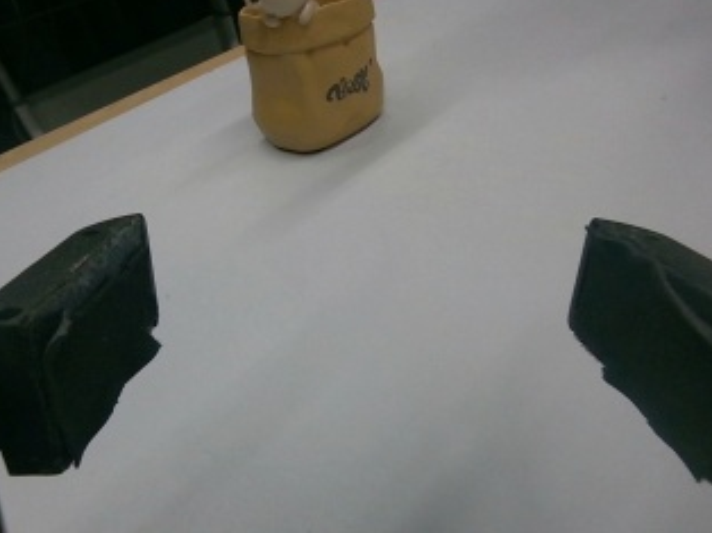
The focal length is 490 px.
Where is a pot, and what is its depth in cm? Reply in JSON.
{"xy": [314, 75], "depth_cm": 27.0}
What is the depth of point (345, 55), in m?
0.274
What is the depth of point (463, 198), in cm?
23.9
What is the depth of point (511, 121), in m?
0.288
